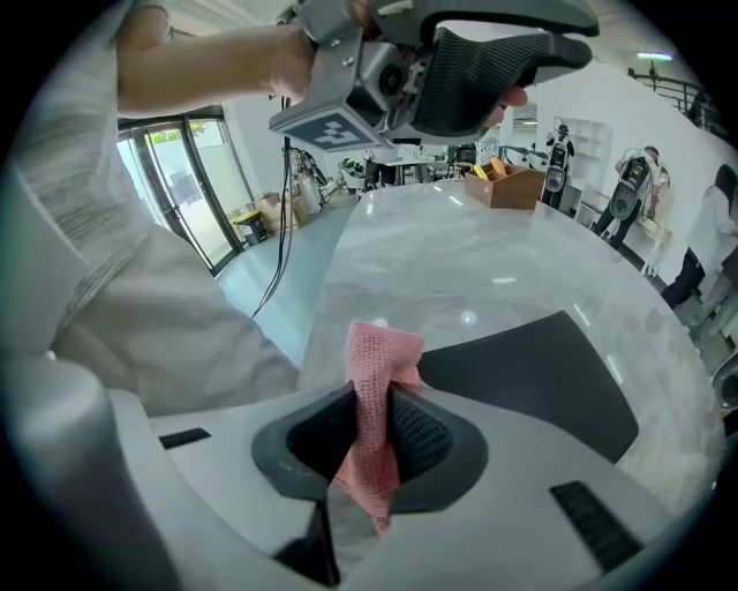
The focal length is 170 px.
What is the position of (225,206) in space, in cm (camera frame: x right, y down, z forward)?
(-257.0, -158.1, 230.1)

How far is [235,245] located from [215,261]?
51.0 cm

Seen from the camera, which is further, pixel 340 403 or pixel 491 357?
pixel 491 357

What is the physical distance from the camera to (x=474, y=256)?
0.249 metres

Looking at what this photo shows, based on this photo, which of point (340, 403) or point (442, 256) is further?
point (442, 256)

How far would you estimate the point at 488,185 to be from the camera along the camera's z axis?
0.373m

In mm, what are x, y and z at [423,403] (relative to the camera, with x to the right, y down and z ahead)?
(24, 51, 73)

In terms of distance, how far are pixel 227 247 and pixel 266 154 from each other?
1.874 m

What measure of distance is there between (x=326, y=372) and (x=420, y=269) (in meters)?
0.183

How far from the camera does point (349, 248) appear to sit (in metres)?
0.331

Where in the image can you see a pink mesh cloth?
(375, 381)

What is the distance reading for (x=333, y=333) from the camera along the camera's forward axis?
188 mm

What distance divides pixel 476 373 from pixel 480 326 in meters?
0.055

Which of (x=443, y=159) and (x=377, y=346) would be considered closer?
(x=377, y=346)

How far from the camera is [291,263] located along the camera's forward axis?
2.023 meters

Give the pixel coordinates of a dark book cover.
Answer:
(542, 375)

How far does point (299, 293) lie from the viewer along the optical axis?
5.109ft

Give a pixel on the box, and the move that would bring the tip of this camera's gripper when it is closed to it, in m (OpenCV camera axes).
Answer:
(507,182), offset (0.364, -0.352, 0.233)

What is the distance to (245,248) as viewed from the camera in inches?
106.83

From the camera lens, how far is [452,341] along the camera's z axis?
0.515 feet
